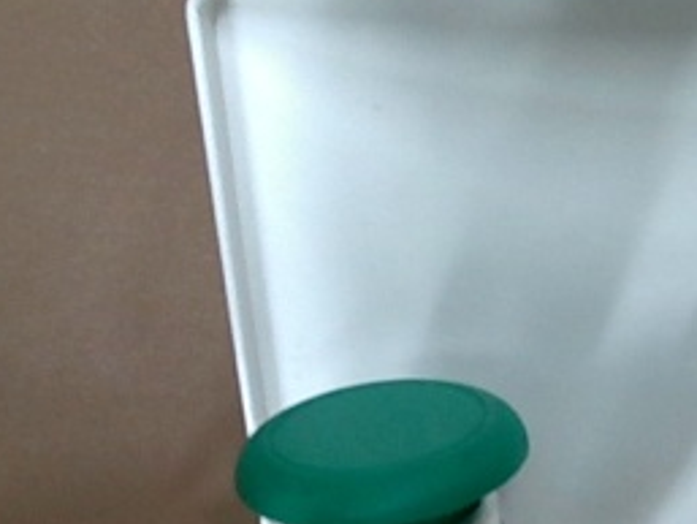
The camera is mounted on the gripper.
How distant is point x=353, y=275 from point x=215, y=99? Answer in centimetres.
around 4.0 centimetres

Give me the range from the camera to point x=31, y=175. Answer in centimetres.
around 27.0 centimetres

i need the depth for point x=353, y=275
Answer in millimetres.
around 188 millimetres

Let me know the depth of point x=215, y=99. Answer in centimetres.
around 16.6 centimetres

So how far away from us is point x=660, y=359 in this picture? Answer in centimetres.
around 20.5 centimetres

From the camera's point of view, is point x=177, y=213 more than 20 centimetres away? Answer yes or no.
yes

